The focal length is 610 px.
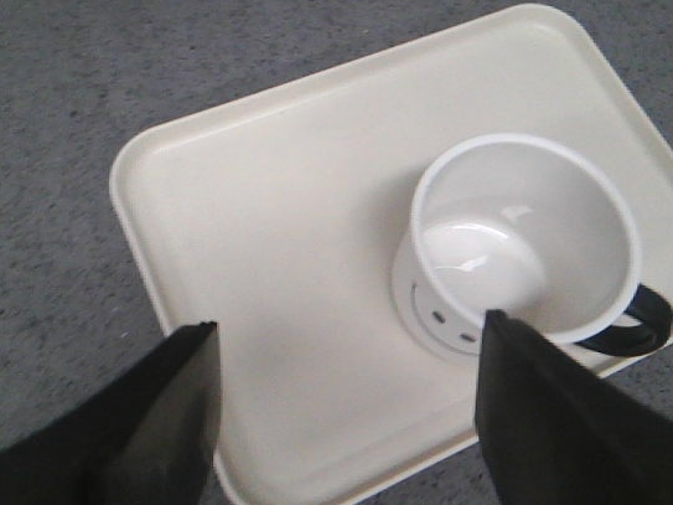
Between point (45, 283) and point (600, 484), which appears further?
point (45, 283)

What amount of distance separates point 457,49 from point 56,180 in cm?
24.8

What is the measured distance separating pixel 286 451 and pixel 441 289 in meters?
0.12

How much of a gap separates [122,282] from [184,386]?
236 millimetres

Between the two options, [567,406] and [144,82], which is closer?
[567,406]

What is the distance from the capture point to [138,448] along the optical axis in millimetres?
82

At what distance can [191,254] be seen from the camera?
32.4cm

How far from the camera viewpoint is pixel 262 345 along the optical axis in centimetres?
31.2

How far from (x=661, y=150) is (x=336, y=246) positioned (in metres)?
0.20

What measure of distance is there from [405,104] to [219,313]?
0.17 metres

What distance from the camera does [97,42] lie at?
364 millimetres

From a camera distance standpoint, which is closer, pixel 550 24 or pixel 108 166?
pixel 108 166

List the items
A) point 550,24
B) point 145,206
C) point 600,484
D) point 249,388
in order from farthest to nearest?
point 550,24 → point 145,206 → point 249,388 → point 600,484

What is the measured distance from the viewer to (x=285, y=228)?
0.33 metres

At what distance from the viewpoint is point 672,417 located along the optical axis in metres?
0.32

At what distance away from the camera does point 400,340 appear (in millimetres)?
317

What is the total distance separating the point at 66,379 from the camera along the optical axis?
0.30 meters

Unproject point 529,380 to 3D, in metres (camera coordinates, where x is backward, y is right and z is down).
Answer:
(-0.096, 0.030, 0.020)

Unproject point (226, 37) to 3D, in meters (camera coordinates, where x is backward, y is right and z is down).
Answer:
(-0.372, -0.068, -0.133)

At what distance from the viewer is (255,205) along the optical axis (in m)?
0.34

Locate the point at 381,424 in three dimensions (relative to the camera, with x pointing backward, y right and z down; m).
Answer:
(-0.303, 0.022, 0.084)

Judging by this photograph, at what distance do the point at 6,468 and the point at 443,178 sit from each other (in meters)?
0.23

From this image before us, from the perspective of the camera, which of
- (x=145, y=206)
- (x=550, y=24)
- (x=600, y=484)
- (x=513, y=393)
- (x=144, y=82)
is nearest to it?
(x=600, y=484)
